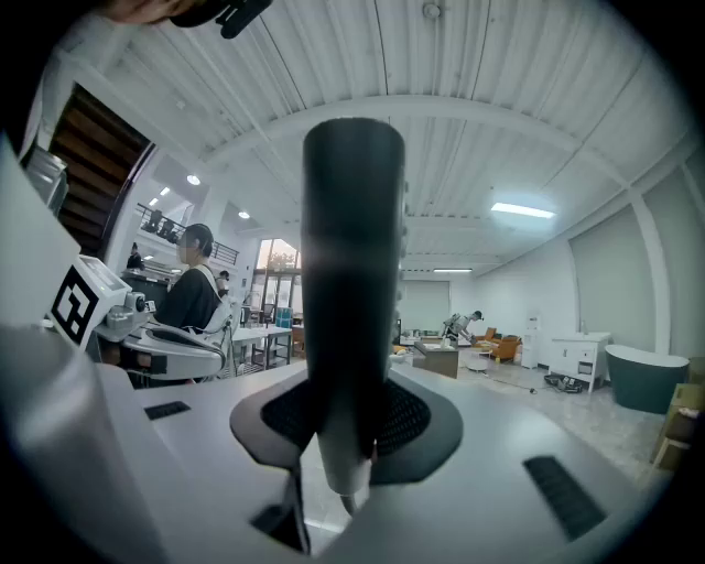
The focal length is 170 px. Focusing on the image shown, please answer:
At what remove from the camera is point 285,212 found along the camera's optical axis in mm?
2838

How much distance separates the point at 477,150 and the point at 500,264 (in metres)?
4.21

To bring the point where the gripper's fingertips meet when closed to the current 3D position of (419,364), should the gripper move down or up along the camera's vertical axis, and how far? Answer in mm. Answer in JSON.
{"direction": "down", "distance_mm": 1201}

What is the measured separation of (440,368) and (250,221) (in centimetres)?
965.1

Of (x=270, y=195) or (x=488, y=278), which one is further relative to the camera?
(x=488, y=278)

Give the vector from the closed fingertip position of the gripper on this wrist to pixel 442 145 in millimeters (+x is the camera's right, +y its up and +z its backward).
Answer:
(936, 1451, -1226)

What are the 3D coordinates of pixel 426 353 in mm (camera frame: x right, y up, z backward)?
(977, -962, -2001)

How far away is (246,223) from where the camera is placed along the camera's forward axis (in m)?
7.75

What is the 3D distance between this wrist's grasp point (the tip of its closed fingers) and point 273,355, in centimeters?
366.8

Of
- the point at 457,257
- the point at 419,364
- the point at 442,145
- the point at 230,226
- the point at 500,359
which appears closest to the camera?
the point at 442,145

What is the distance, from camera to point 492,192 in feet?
5.83

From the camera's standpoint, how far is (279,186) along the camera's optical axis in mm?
2155

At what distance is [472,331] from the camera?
16.930 feet

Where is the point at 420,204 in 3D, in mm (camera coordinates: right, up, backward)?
(1054, 1191, -2378)

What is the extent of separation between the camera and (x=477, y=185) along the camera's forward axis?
1750 mm

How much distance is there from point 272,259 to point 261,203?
6.26m

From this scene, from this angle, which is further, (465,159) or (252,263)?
(252,263)

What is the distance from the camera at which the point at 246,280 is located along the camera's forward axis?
8.24 meters

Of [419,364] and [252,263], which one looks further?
[252,263]

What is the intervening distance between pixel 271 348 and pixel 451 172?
4058 mm

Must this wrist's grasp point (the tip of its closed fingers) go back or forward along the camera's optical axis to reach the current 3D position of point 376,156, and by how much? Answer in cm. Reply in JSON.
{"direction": "back", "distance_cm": 5.1}

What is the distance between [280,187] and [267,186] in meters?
0.21

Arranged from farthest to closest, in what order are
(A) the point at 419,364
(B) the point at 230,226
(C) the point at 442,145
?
(B) the point at 230,226
(A) the point at 419,364
(C) the point at 442,145

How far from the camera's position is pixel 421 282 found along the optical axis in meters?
6.28

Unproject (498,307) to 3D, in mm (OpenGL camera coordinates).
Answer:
(4377, -829, -4053)

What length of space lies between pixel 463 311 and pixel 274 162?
6892 mm

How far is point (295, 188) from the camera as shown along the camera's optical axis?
2.21 metres
